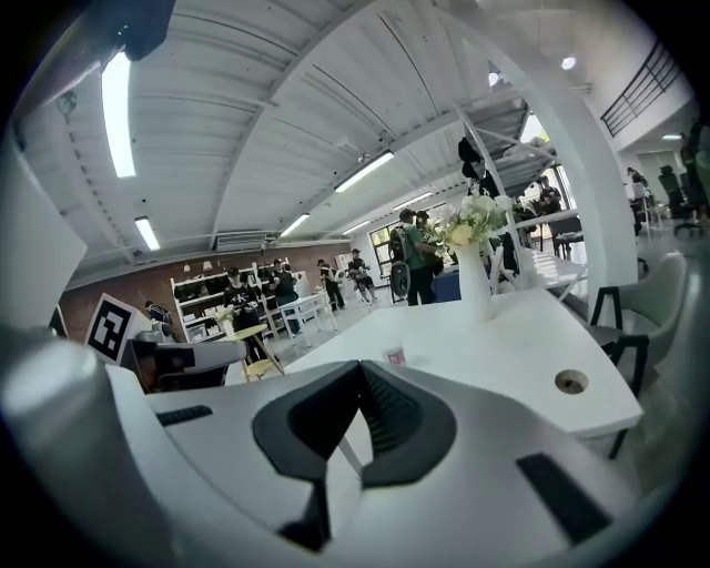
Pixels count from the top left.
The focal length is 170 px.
Judging by eye, the spot at pixel (327, 252) is five hundred seven centimetres from the camera.
Between the spot at pixel (393, 145) and the spot at pixel (277, 318), the greater distance from the camera belongs to the spot at pixel (277, 318).
The distance from the camera to the spot at pixel (462, 280) comes out to forty-six centimetres.
